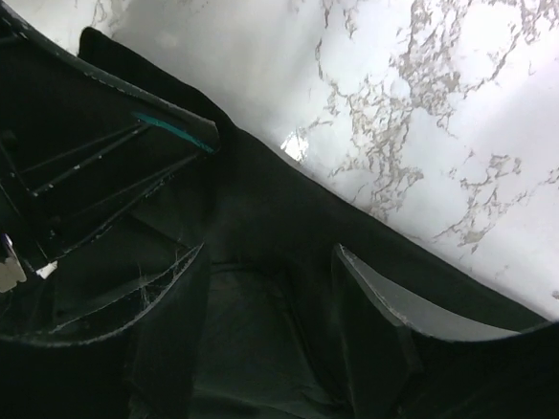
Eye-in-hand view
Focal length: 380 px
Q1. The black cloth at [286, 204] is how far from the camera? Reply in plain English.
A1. Looks like 16.8 cm.

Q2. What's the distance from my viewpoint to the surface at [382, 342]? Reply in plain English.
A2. It's about 8.1 cm away.

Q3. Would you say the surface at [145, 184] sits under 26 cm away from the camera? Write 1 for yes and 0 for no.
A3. 1

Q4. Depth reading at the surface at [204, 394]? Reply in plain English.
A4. That's 19.1 cm.

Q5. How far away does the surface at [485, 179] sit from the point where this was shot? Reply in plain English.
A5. The surface at [485, 179] sits about 15.5 cm away.

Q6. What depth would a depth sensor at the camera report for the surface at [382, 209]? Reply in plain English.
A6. It's 16.8 cm away.

